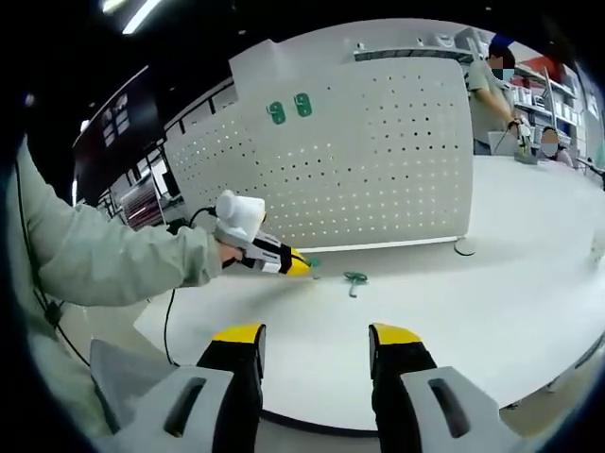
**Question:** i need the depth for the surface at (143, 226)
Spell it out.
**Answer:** twenty-six inches

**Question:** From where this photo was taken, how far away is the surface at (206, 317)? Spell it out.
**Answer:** fourteen inches

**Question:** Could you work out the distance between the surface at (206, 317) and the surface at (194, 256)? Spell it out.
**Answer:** seven inches

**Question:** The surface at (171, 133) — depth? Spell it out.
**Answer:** one hundred forty-one inches

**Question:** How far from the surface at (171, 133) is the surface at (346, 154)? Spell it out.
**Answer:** two hundred eleven inches

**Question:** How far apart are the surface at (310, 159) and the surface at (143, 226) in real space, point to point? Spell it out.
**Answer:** thirty-two inches

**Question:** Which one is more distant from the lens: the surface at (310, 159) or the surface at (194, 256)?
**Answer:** the surface at (310, 159)

